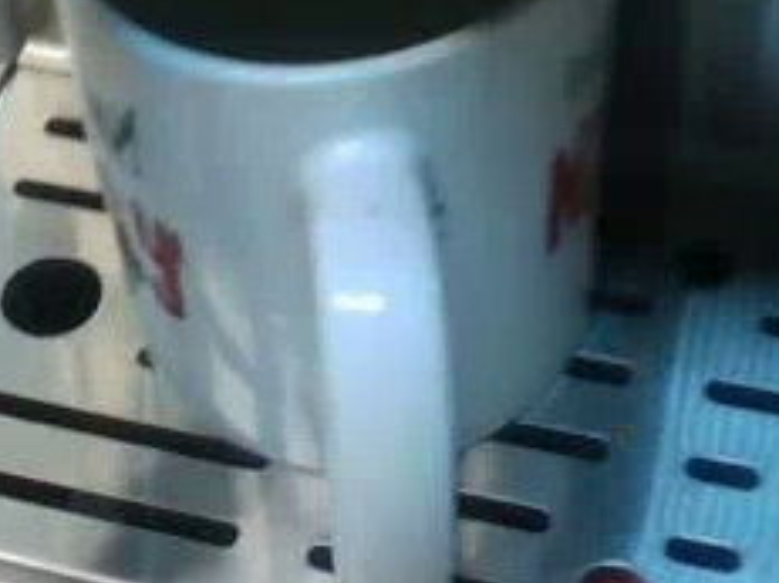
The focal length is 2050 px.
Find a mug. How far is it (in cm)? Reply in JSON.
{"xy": [338, 96], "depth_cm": 26.9}
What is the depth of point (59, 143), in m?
0.397
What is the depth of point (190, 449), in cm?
35.1
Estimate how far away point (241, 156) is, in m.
0.281
